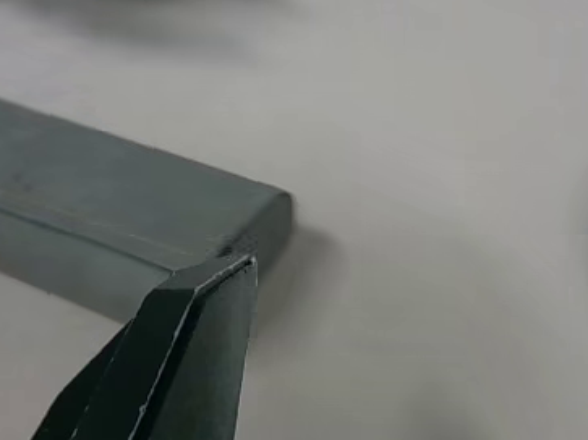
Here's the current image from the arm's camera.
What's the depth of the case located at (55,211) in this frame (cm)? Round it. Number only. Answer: 18
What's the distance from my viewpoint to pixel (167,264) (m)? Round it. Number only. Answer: 0.16
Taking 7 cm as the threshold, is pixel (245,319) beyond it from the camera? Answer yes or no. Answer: yes
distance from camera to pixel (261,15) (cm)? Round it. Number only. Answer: 31
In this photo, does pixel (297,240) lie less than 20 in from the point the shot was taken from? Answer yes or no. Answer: yes
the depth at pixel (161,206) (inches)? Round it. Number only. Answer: 7
